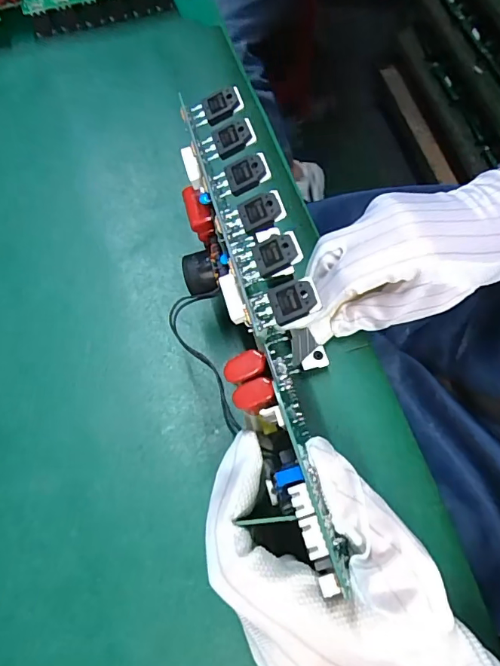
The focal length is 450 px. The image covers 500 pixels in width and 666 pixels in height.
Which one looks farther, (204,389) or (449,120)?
(449,120)

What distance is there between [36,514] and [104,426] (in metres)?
0.06

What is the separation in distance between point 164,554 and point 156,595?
2.0 cm

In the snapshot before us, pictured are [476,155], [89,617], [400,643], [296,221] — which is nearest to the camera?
[400,643]

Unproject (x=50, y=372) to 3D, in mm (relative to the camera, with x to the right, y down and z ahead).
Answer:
(-131, 24, 302)

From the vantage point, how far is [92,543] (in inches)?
10.71

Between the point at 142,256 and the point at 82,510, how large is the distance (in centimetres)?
17.0

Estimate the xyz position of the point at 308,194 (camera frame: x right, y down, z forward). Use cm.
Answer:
(13.9, -33.4, 105.7)

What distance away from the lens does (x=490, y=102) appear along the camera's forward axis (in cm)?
90.4

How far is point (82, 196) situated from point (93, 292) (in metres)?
0.08

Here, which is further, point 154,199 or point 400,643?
point 154,199

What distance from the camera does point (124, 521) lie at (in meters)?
0.28

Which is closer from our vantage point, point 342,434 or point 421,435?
point 342,434

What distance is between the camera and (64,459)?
0.29 meters

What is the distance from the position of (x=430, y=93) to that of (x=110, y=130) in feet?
3.23

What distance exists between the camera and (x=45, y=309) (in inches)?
12.37

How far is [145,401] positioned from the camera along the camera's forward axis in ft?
0.98

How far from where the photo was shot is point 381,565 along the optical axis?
18.4cm

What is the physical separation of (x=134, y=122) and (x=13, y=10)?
14.9 centimetres

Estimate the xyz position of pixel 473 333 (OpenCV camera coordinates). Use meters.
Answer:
(0.183, -0.001, 0.369)

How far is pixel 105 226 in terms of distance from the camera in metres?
0.34

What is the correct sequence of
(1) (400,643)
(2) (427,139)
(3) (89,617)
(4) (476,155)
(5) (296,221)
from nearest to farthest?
1. (1) (400,643)
2. (3) (89,617)
3. (5) (296,221)
4. (4) (476,155)
5. (2) (427,139)

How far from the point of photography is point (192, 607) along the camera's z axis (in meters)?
0.26
